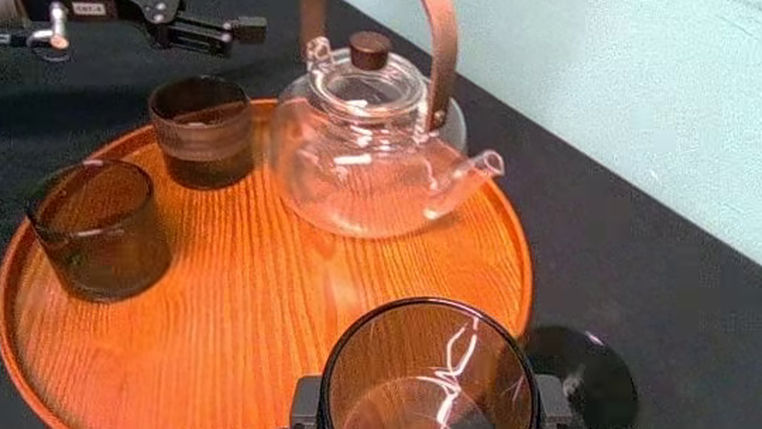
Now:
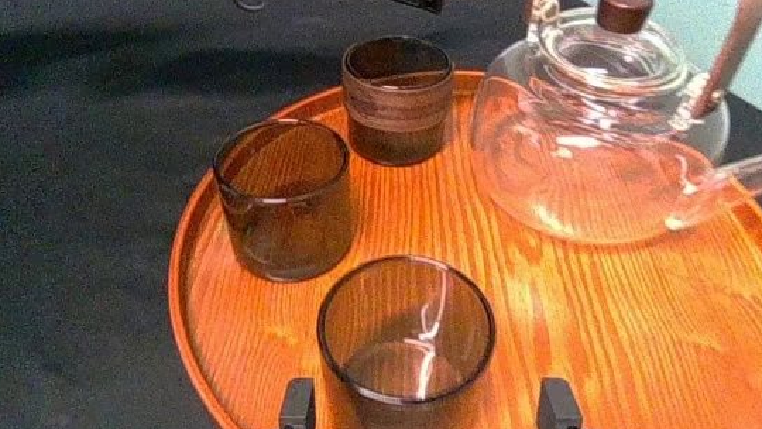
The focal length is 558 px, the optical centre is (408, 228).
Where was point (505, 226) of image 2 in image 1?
[305, 231]
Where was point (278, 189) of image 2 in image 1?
[93, 223]
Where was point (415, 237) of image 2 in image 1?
[228, 248]
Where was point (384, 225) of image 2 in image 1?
[200, 240]
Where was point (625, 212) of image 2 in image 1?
[392, 210]
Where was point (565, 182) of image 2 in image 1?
[342, 191]
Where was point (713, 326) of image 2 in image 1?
[465, 290]
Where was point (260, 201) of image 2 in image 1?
[75, 235]
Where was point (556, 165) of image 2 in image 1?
[333, 178]
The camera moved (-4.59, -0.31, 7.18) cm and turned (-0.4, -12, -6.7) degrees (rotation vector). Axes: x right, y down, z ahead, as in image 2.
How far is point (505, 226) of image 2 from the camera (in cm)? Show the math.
Match in image 1: (305, 231)
Lens distortion: small
With the camera's turn undone = (305, 231) rotated by (0.4, 12, 6.7) degrees = (423, 222)
Parallax in x = 423 - 505 = -82 px
Pixels from centre = 423 - 408 = 15 px
Depth = (focal length * move right - pixels from centre * move ahead) / parallax = (558 * (-4.59) - 15 * 7.18) / (-82) = (-2561.22 - 107.7) / (-82) = -2668.92 / (-82) = 32.5 cm
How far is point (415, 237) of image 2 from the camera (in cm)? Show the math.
Match in image 1: (228, 248)
Lens distortion: small
With the camera's turn undone = (228, 248) rotated by (0.4, 12, 6.7) degrees = (349, 230)
Parallax in x = 349 - 415 = -66 px
Pixels from centre = 349 - 408 = -59 px
Depth = (focal length * move right - pixels from centre * move ahead) / parallax = (558 * (-4.59) - (-59) * 7.18) / (-66) = (-2561.22 - (-423.62)) / (-66) = -2137.6 / (-66) = 32.4 cm
